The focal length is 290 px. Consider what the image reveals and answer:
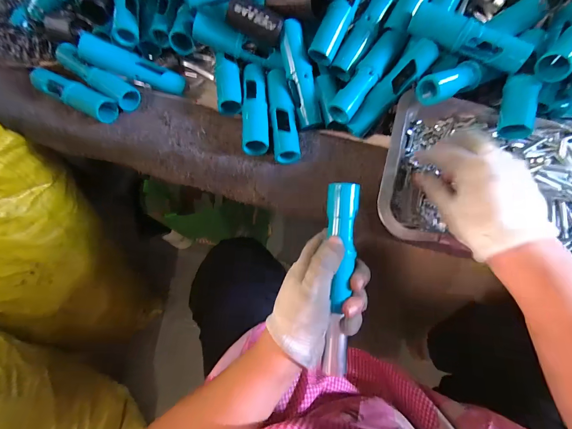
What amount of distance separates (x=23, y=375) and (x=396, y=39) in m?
0.78

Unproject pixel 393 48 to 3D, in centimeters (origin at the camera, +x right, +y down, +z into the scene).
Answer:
(12.2, -18.9, 33.4)

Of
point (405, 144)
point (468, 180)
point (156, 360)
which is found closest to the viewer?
point (468, 180)

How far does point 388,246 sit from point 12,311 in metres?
0.93

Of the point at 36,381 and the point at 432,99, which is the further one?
the point at 36,381

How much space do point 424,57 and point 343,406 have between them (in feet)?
1.49

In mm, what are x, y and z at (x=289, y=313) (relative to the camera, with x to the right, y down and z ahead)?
(3, 83, 246)

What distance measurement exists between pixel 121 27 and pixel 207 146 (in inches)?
6.76

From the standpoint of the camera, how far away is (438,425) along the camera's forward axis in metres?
0.40

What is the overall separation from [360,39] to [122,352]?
86.9 centimetres

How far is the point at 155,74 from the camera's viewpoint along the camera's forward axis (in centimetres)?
38.7

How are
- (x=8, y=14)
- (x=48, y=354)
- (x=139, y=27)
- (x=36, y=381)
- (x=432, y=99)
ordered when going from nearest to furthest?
(x=432, y=99), (x=139, y=27), (x=8, y=14), (x=36, y=381), (x=48, y=354)

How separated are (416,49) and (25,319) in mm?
781

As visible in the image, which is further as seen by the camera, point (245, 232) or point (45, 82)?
point (245, 232)

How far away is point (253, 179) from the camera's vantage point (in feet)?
1.13

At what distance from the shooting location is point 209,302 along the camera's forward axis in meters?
0.48

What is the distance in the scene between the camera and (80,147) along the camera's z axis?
0.39 meters

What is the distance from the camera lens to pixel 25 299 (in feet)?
1.77

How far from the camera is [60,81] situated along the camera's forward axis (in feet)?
1.20

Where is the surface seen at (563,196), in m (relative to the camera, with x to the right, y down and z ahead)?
(0.274, -0.018, 0.290)

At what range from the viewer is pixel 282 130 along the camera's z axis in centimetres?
33.9

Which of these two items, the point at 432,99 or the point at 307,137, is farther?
the point at 307,137

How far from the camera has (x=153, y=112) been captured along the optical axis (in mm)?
378
